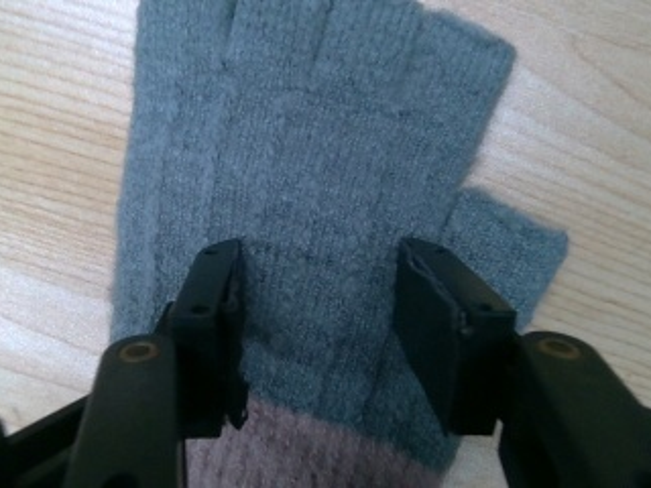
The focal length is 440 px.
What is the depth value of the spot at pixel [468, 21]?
4.6 inches
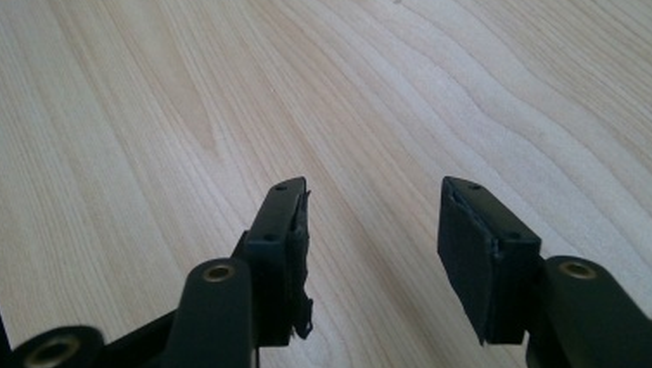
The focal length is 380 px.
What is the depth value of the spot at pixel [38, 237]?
7.1 inches
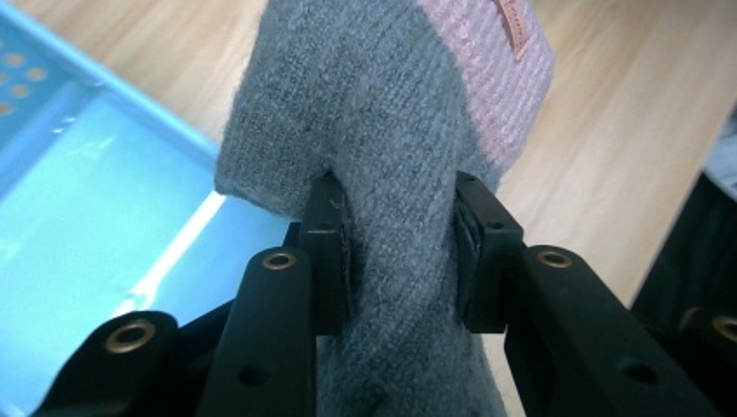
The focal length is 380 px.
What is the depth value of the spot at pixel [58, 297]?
9.7 inches
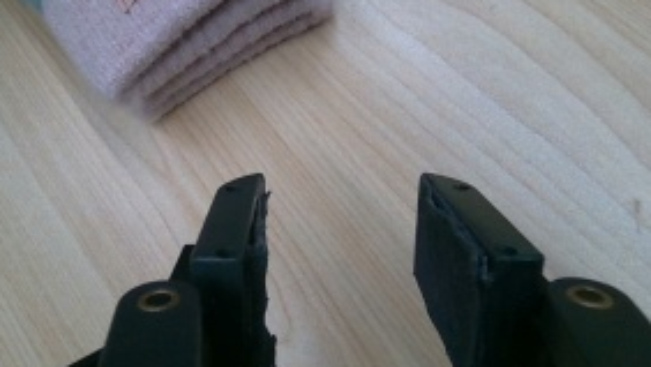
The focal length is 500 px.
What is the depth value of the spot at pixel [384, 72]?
6.5 inches
